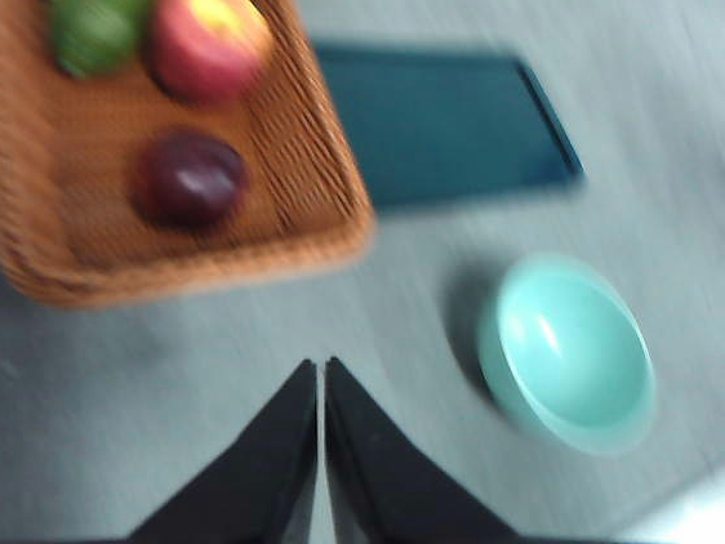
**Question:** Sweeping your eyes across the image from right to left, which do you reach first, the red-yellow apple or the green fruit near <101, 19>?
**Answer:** The red-yellow apple.

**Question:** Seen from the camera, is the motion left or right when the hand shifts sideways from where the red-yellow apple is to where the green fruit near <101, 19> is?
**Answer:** Left.

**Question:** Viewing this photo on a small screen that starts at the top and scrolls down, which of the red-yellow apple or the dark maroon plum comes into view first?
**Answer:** The red-yellow apple.

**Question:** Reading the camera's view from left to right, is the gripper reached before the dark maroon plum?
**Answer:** No.

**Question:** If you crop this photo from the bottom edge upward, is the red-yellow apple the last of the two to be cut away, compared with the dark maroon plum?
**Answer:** Yes.

